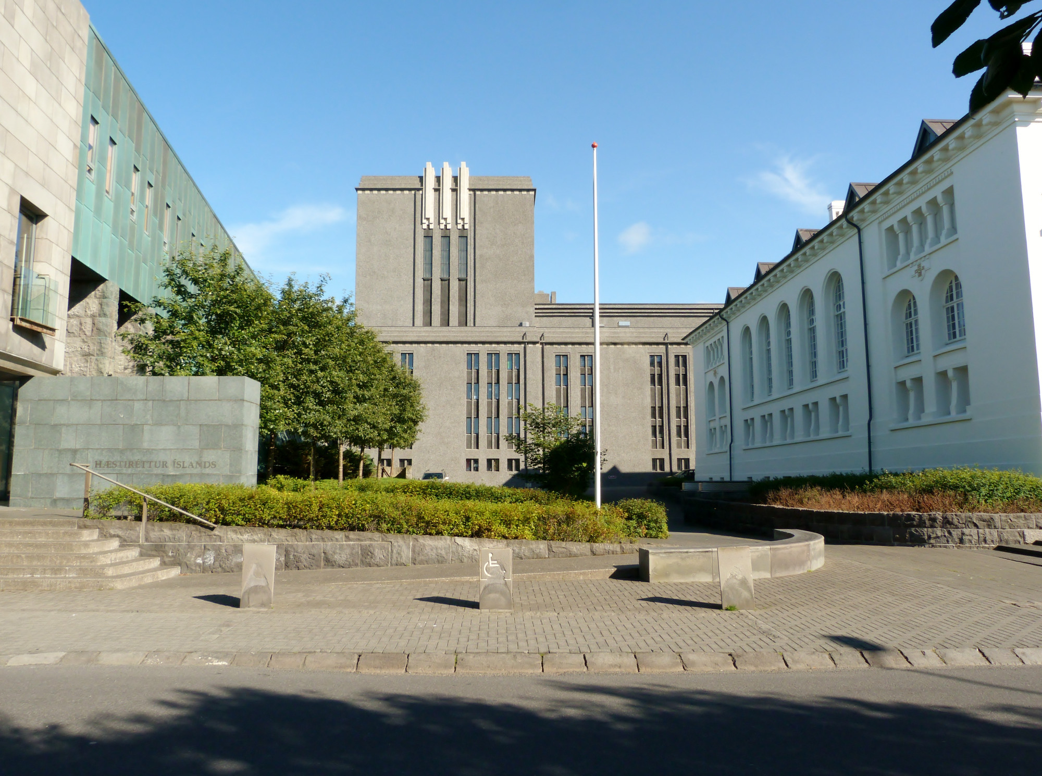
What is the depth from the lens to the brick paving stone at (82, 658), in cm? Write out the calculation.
Edge pixels: (62, 658), (97, 657)
True size parallel to the image plane ≈ 34.4 cm
Size in the image = √((97 - 62)² + (658 - 657)²) = 35 px
Focal length ≈ 750 px
Distance = focal length × true size / size in the image = 750 × 34.4 / 35 = 737.1 cm
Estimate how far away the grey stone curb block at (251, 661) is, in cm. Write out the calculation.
Edge pixels: (233, 660), (270, 660)
True size parallel to the image plane ≈ 35.7 cm
Size in the image = 270 - 233 = 37 px
Distance = focal length × true size / size in the image = 750 × 35.7 / 37 = 723.6 cm
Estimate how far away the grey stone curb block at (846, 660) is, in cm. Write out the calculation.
Edge pixels: (829, 652), (868, 665)
True size parallel to the image plane ≈ 39.9 cm
Size in the image = √((868 - 829)² + (665 - 652)²) = 41 px
Distance = focal length × true size / size in the image = 750 × 39.9 / 41 = 729.9 cm
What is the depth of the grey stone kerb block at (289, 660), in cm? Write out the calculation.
Edge pixels: (269, 661), (305, 661)
True size parallel to the image plane ≈ 34.1 cm
Size in the image = 305 - 269 = 36 px
Distance = focal length × true size / size in the image = 750 × 34.1 / 36 = 710.4 cm
